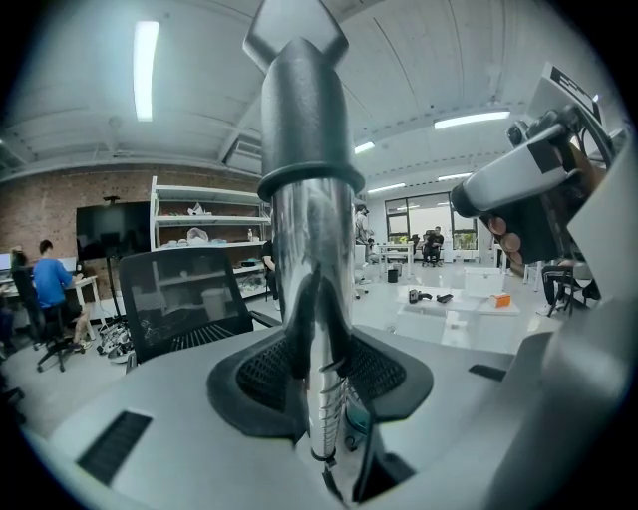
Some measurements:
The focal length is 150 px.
The camera sees pixel <414, 130> at a depth of 2.19 m.
The camera sees pixel <193, 343> at a depth of 0.45 m.
The camera sees pixel <203, 167> at a depth of 2.37 m.
The camera sees pixel <227, 212> at a depth of 2.75 m.
The camera sees pixel <394, 286> at a depth of 3.06 m.
The camera sees pixel <403, 317> at a depth of 1.29 m.
The vector from pixel <193, 343> to pixel <401, 181> has a length of 5.98 m.
